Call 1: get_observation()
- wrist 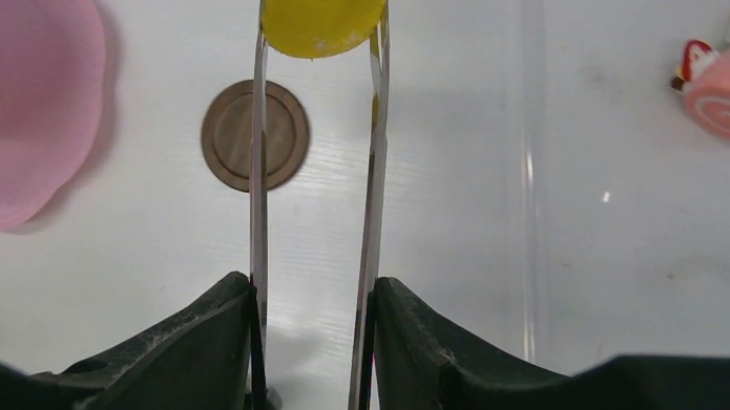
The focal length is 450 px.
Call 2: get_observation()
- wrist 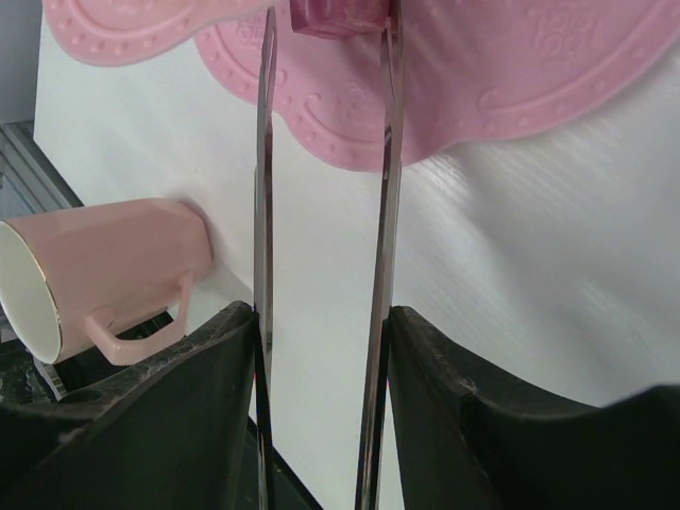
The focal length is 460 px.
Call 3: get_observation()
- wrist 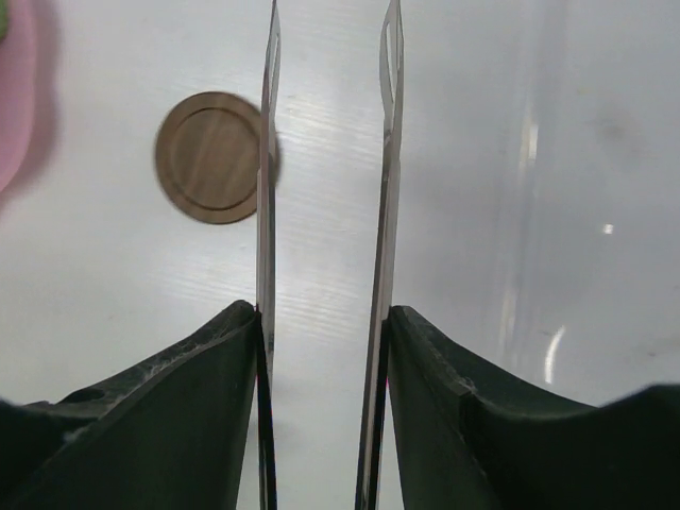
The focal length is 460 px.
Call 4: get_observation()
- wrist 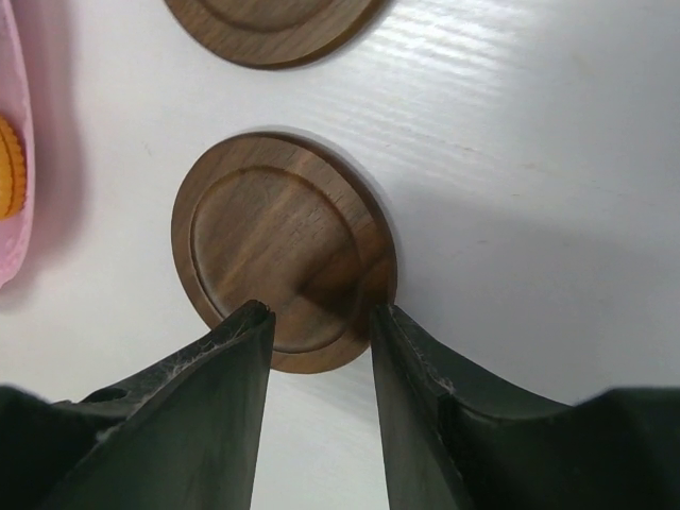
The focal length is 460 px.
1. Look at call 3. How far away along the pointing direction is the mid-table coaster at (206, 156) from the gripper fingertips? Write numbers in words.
One hundred seventy millimetres.
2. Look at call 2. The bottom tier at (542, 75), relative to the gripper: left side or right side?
Right.
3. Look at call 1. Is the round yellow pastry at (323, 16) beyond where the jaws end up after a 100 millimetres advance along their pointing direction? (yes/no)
No.
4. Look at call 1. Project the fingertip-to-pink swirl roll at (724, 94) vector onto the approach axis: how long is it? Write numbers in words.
One hundred fifty-five millimetres.
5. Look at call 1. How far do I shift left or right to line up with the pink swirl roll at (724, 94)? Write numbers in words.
Two hundred forty-seven millimetres right.
